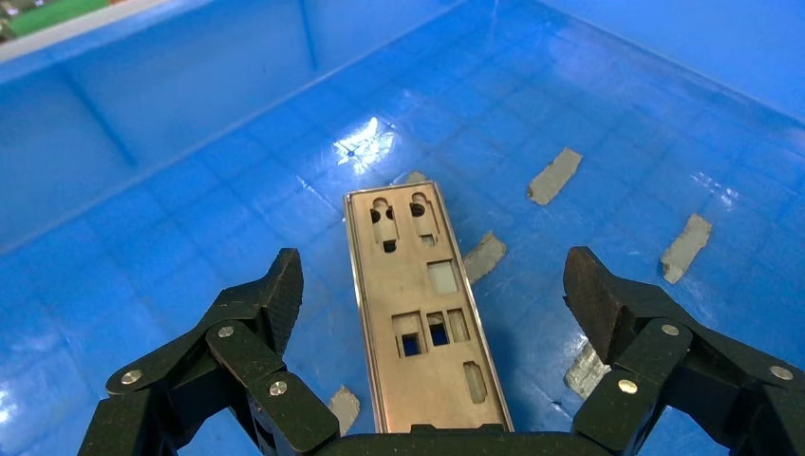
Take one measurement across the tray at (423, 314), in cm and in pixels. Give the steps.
True size ≈ 4.7 cm
Edge pixels: (361, 322), (475, 304)
Size in pixels = sqrt((475 - 361)^2 + (322 - 304)^2) = 115 px
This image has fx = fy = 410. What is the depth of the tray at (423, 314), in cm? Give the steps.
Depth = focal length * true size / size in pixels = 410 * 4.7 / 115 = 16.8 cm
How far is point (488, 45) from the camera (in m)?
0.310
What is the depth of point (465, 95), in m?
0.277
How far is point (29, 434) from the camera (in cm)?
15.9
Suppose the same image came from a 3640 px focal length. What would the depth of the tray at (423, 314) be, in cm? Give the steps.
Depth = focal length * true size / size in pixels = 3640 * 4.7 / 115 = 148.8 cm
